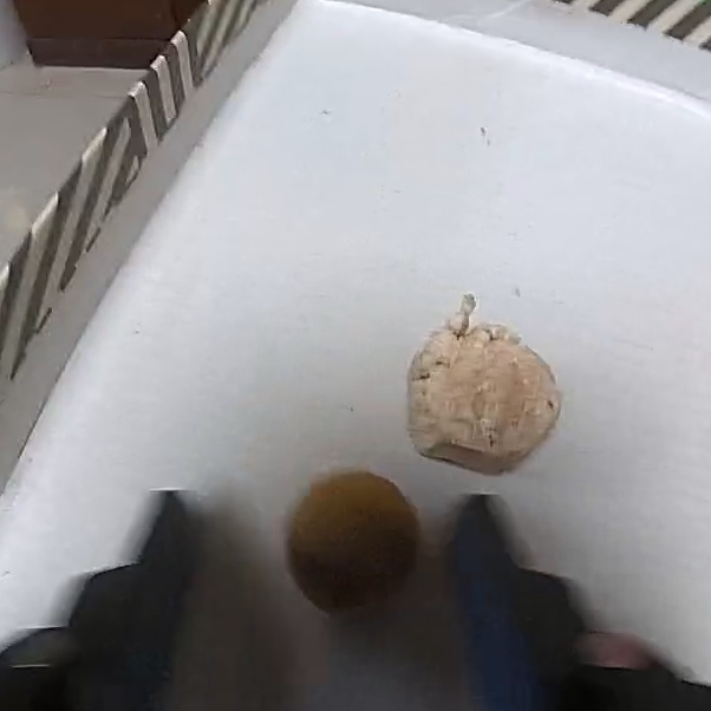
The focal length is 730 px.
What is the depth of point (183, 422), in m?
0.148
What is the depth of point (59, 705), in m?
0.071
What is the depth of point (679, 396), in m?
0.152
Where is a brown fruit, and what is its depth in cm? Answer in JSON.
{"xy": [354, 558], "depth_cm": 11.1}
